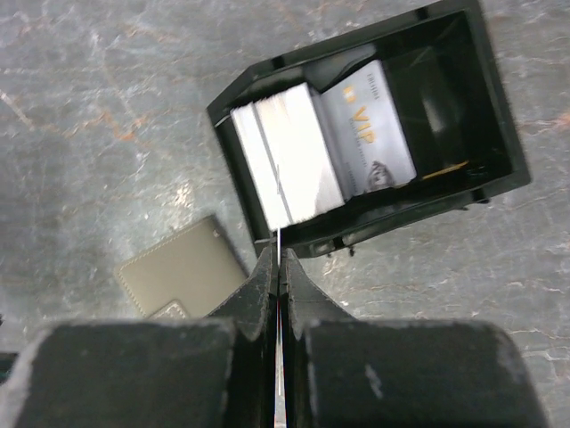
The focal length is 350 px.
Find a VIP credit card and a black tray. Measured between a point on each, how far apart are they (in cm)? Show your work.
VIP credit card: at (359, 104), depth: about 25.8 cm
Black tray: at (434, 51), depth: about 25.4 cm
Gap in the image plane: about 6.7 cm
Depth gap = 25.8 - 25.4 = 0.4 cm
Total distance = sqrt(gap in the image plane^2 + depth gap^2) = sqrt(6.7^2 + 0.4^2) = 6.7 cm
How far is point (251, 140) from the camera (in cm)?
23.1
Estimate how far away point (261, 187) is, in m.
0.233
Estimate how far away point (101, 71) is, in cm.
28.2
